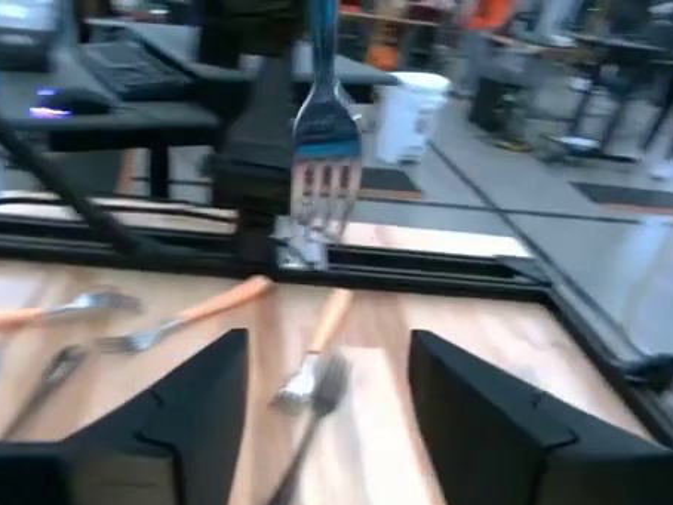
Question: Which direction along the image's vertical axis must the gripper shift to point at the fork at (332, 385)?
Answer: Direction: down.

Question: you're the gripper. is the orange handle at (230, 298) less than 90 cm from your fingertips?
Answer: yes

Question: After a 10 cm push forward along its pointing axis, is the end effector still shy of the fork at (332, 385)?
Answer: yes

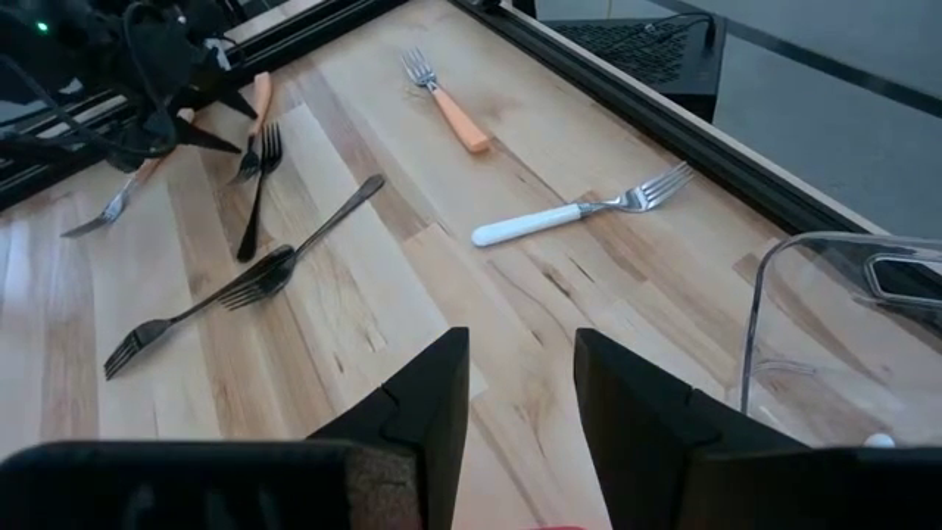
Question: you're the gripper. is the silver fork at (649, 193) less than 20 cm from your fingertips?
Answer: no

